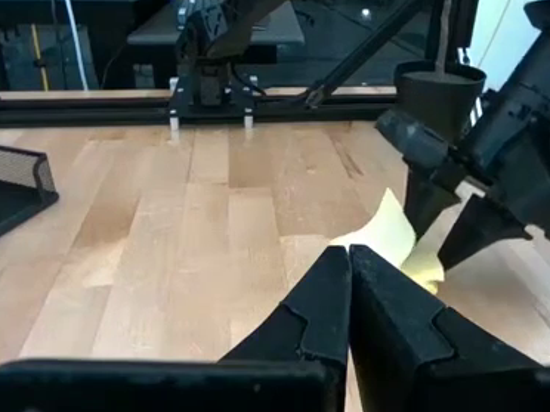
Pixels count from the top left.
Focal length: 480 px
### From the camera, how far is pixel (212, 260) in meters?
around 0.42 metres

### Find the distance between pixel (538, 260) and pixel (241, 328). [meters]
around 0.27 metres

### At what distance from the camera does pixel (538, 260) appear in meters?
around 0.42 metres

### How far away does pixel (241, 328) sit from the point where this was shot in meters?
around 0.35 metres

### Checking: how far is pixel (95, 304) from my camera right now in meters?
around 0.37 metres

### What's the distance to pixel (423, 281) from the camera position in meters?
around 0.37 metres

